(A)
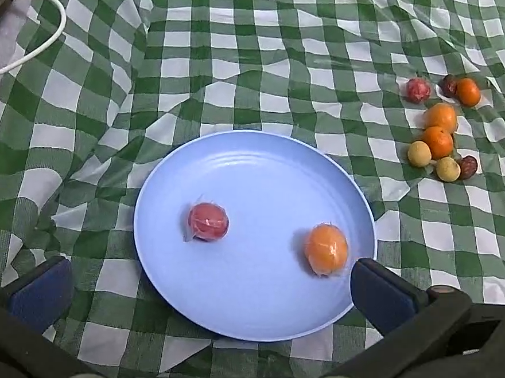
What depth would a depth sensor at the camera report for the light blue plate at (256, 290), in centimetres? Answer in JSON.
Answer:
{"result_cm": 32.1}
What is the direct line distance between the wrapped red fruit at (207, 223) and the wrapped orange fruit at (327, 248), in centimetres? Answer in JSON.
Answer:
{"result_cm": 9.6}
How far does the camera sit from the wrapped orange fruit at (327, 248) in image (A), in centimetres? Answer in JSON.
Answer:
{"result_cm": 32.3}
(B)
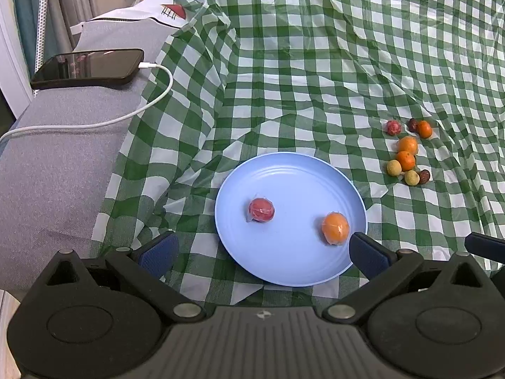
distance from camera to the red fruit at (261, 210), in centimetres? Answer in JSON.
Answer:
{"result_cm": 32.4}
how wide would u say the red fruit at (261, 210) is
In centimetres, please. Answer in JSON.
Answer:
{"result_cm": 3.4}
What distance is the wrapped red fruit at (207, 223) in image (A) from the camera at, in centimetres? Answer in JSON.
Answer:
{"result_cm": 33.1}
